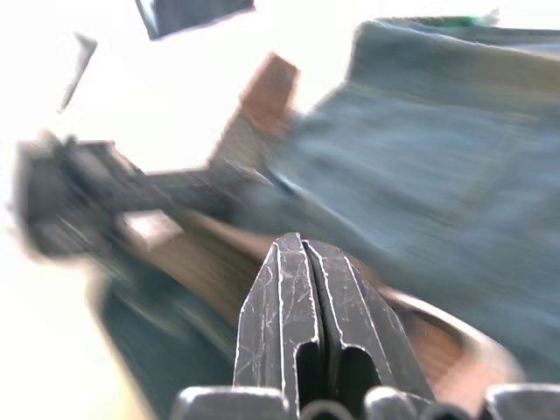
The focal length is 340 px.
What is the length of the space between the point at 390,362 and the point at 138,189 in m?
0.129

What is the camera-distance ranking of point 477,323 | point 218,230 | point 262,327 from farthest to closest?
1. point 218,230
2. point 477,323
3. point 262,327

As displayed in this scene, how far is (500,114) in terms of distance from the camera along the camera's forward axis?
24.8 cm

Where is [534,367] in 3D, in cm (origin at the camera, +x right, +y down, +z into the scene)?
(8.5, 5.4, 11.6)

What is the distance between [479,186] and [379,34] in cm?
19.9

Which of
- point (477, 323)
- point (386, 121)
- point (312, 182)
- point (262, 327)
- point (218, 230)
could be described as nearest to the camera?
point (262, 327)

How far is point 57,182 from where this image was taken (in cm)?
13.5

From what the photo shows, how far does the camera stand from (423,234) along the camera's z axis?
16.5 cm

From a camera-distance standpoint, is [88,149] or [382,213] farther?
[382,213]

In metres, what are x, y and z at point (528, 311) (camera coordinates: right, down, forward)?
(0.092, 0.038, 0.127)

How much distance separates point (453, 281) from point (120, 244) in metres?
0.143

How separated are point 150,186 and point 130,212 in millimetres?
14

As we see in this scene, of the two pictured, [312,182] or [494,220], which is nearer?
[494,220]

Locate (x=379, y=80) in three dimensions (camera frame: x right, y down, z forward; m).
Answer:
(0.089, -0.117, 0.315)

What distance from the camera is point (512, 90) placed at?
257 millimetres

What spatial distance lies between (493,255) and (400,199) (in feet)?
0.184

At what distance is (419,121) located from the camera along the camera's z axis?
0.849 feet

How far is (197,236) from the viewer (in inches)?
6.32

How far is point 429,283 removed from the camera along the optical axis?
14.4 cm

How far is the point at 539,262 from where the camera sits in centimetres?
14.0

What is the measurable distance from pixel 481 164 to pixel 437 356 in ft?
0.424

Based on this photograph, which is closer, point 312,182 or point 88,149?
point 88,149

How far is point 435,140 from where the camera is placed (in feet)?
0.767
